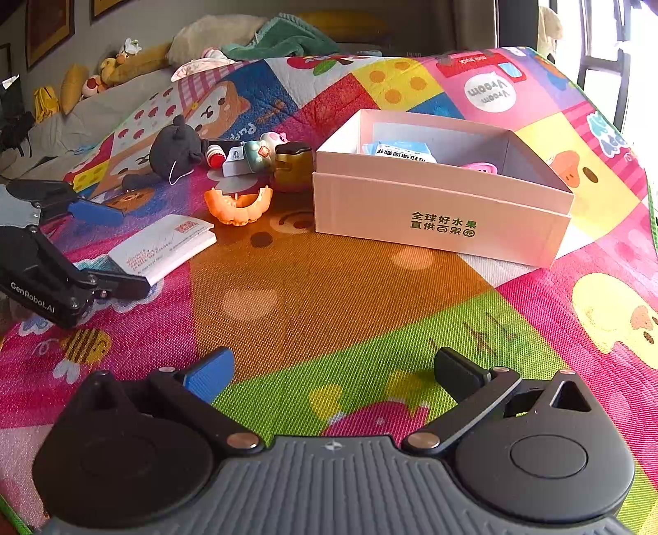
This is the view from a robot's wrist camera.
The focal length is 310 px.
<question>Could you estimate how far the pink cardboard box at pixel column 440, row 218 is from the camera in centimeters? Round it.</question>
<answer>Estimated at 21 cm.</answer>
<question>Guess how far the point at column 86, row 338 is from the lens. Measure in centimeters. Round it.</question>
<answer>Roughly 16 cm from the viewpoint.</answer>
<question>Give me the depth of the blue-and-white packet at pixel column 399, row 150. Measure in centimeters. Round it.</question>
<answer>Depth: 27 cm.</answer>
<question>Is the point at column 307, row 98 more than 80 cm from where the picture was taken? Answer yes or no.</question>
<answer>no</answer>
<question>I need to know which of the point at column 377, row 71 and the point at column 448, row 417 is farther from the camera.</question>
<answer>The point at column 377, row 71 is farther.</answer>
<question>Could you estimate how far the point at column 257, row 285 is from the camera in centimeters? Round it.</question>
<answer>20 cm or so.</answer>
